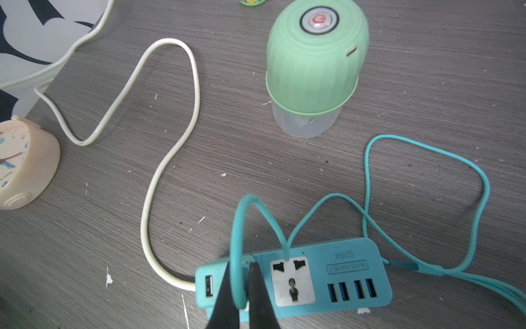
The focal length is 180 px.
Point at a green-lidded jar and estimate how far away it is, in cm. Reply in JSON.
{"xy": [318, 38], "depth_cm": 13.5}
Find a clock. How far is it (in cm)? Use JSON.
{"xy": [35, 161], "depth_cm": 25.5}
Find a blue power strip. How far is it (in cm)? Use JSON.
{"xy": [337, 271], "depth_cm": 15.7}
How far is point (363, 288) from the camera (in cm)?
15.1
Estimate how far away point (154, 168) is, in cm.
25.6
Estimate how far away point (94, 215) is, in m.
0.249
